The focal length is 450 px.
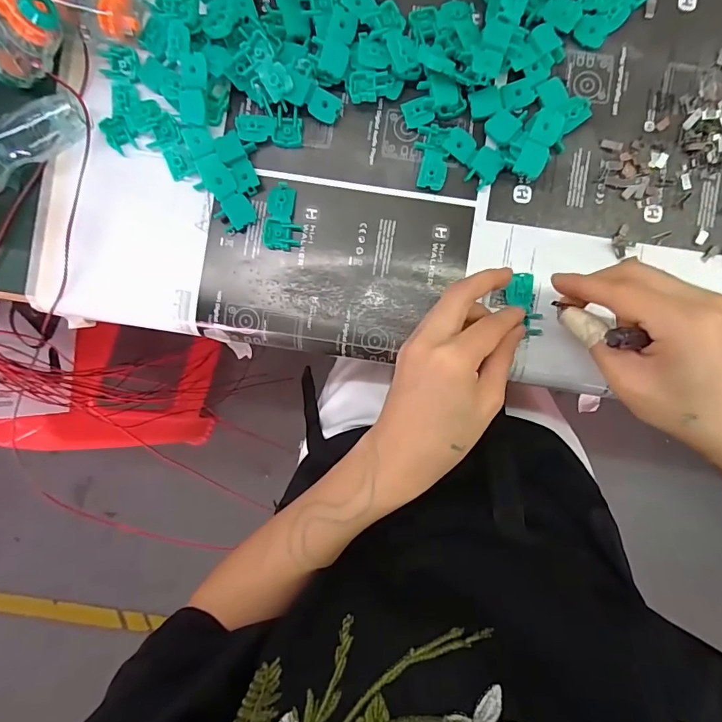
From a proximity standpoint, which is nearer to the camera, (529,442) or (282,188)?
(282,188)

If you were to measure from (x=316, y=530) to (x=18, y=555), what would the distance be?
1.096 m

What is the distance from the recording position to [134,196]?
1.110 feet

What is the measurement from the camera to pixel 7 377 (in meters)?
0.466

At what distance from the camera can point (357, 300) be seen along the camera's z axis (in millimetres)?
317

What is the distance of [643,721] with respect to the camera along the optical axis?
18.3 cm

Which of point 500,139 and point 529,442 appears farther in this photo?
point 529,442

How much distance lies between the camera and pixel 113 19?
0.989ft

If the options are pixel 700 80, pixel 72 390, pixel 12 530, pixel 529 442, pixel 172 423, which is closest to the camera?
pixel 700 80

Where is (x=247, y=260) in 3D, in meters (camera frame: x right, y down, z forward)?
(-0.079, -0.071, 0.320)

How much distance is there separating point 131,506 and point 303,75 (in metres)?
1.080

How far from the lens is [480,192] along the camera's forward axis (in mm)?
311

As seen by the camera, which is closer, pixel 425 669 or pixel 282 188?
pixel 425 669

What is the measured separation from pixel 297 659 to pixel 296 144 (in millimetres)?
311

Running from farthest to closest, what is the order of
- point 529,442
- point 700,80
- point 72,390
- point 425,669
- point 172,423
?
1. point 172,423
2. point 72,390
3. point 529,442
4. point 700,80
5. point 425,669

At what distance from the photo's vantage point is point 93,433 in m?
0.645

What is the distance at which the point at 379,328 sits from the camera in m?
0.316

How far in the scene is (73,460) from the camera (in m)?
1.043

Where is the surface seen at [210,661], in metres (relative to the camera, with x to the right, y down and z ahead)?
(-0.084, 0.168, 0.258)

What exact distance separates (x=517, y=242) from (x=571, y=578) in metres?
0.219

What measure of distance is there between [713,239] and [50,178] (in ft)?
1.522

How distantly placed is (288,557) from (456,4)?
38.7cm

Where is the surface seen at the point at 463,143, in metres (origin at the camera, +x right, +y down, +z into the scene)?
(0.070, -0.149, 0.305)
